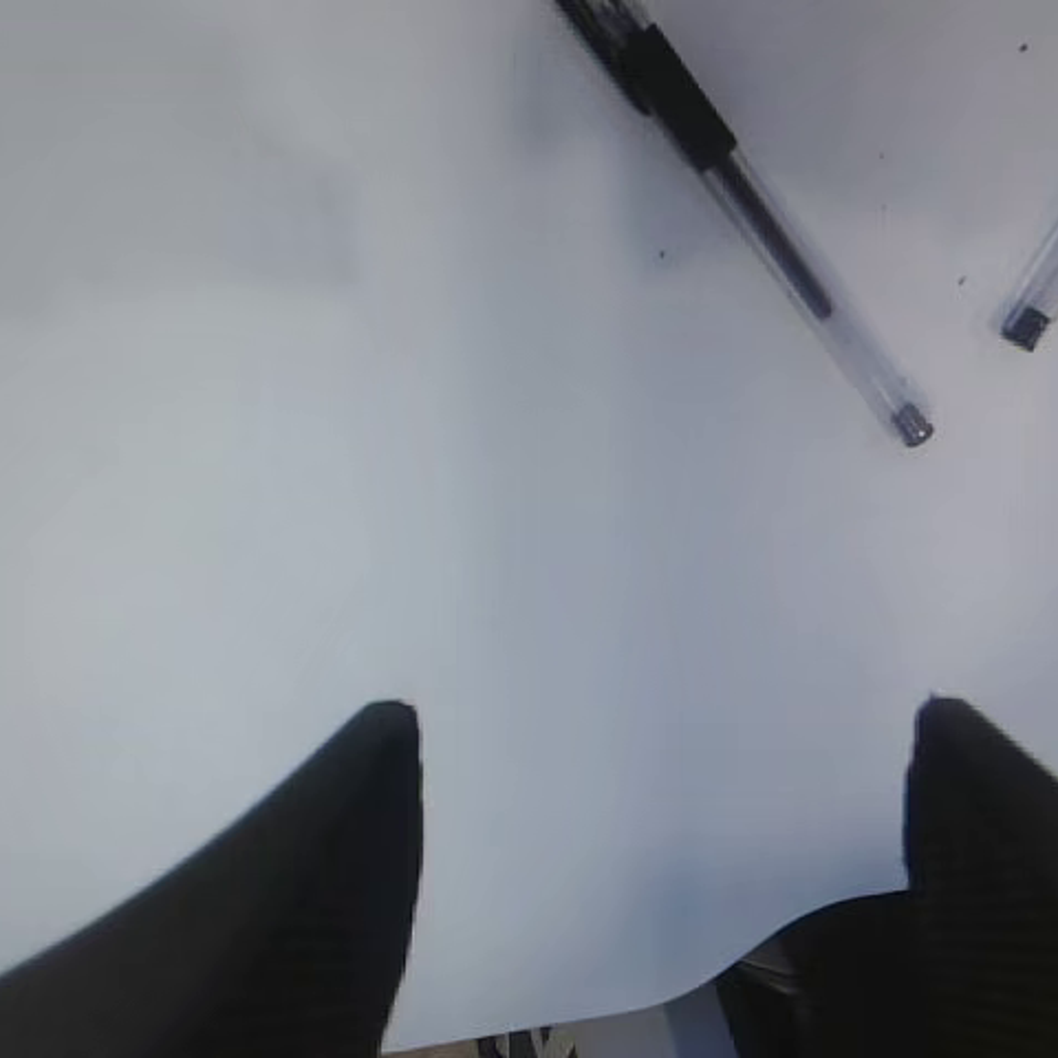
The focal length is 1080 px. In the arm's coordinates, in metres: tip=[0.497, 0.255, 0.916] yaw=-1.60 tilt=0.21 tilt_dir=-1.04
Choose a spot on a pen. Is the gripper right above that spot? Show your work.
Pen: at (682, 115)
Spot straight below the gripper: (553, 478)
Offset right in the picture ≈ 0.028 m
Offset up in the picture ≈ 0.080 m
Picture right, in the arm's axes = (cos(yaw), sin(yaw)) = (cos(-1.60), sin(-1.60)) = (-0.029, -1.000)
Picture up, in the arm's axes = (-sin(yaw), cos(yaw)) = (1.000, -0.029)
Move = offset right × picture right + offset up × picture up = 0.028 × (-0.029, -1.000) + 0.080 × (1.000, -0.029) = (0.079, -0.030) m
Goal = tip + move = (0.497, 0.255) + (0.079, -0.030) = (0.576, 0.225) m
Length of the move = √(0.079² + (-0.030)²) = 0.085 m
Lined up (within 0.02 m)? 0.085 ≥ 0.02, so no
